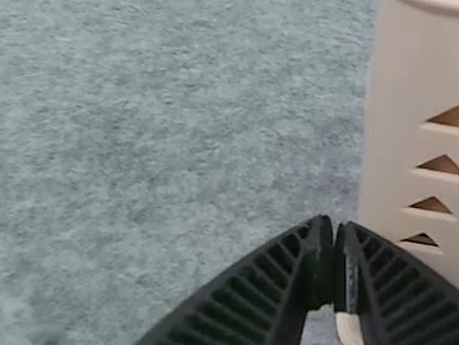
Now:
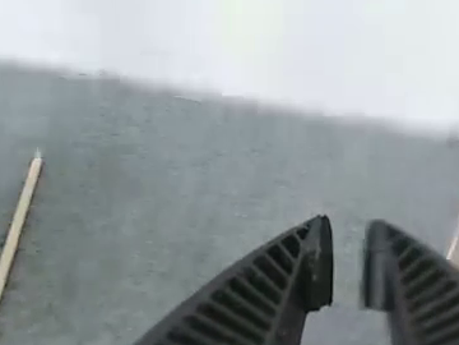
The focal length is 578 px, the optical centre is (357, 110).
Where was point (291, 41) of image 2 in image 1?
out of view
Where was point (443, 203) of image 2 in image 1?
hidden
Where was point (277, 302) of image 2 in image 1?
on the gripper
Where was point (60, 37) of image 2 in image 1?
out of view
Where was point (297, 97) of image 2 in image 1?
out of view
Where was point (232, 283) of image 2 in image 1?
on the gripper
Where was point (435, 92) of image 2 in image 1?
out of view
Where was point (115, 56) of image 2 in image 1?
out of view
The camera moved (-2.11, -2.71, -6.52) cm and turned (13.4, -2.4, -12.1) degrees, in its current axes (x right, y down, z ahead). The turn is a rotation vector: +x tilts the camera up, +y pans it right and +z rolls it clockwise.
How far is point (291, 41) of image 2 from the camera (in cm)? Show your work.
In image 1: out of view, so can't triangulate
Depth ≈ 53.5 cm
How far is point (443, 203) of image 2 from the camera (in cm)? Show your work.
In image 1: hidden, so can't triangulate
Depth ≈ 41.9 cm
